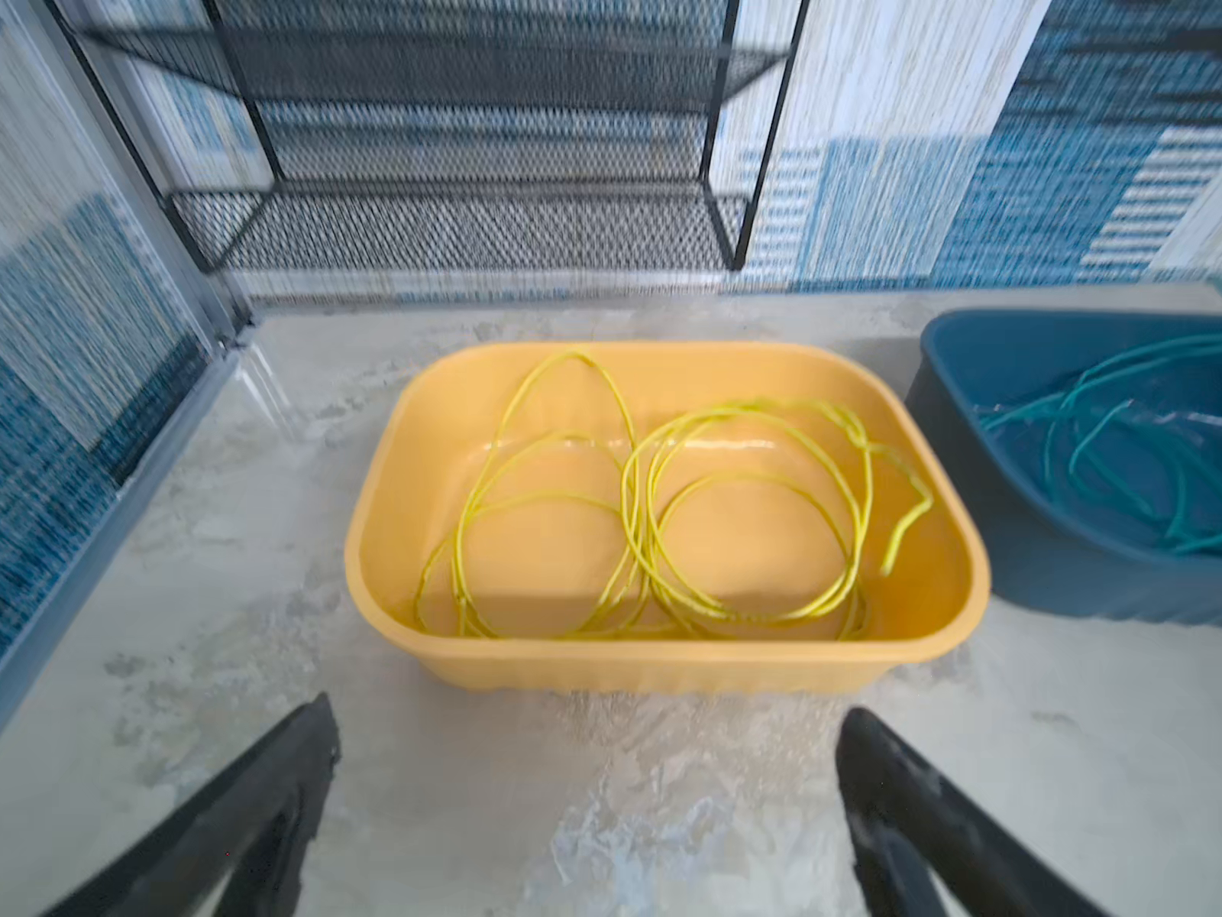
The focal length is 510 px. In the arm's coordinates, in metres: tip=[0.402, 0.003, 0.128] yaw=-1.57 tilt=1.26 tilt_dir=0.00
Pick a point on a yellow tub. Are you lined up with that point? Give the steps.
Yellow tub: at (748, 539)
Spot straight below the gripper: (584, 870)
Offset right in the picture ≈ 0.089 m
Offset up in the picture ≈ 0.128 m
Picture right, in the arm's axes = (cos(yaw), sin(yaw)) = (cos(-1.57), sin(-1.57)) = (0.001, -1.000)
Picture up, in the arm's axes = (-sin(yaw), cos(yaw)) = (1.000, 0.001)
Move = offset right · picture right + offset up · picture up = 0.089 · (0.001, -1.000) + 0.128 · (1.000, 0.001) = (0.128, -0.089) m
Target = tip + move = (0.402, 0.003) + (0.128, -0.089) = (0.530, -0.086) m
Distance to move = √(0.128² + (-0.089)²) = 0.156 m
Lined up (within 0.02 m)? 0.156 ≥ 0.02, so no
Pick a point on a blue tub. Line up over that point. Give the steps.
Blue tub: at (1080, 562)
Spot straight below the gripper: (584, 870)
Offset right in the picture ≈ 0.208 m
Offset up in the picture ≈ 0.086 m
Picture right, in the arm's axes = (cos(yaw), sin(yaw)) = (cos(-1.57), sin(-1.57)) = (0.001, -1.000)
Picture up, in the arm's axes = (-sin(yaw), cos(yaw)) = (1.000, 0.001)
Move = offset right · picture right + offset up · picture up = 0.208 · (0.001, -1.000) + 0.086 · (1.000, 0.001) = (0.086, -0.208) m
Target = tip + move = (0.402, 0.003) + (0.086, -0.208) = (0.488, -0.205) m
Distance to move = √(0.086² + (-0.208)²) = 0.225 m
Lined up before moving (within 0.02 m)? 0.225 ≥ 0.02, so no
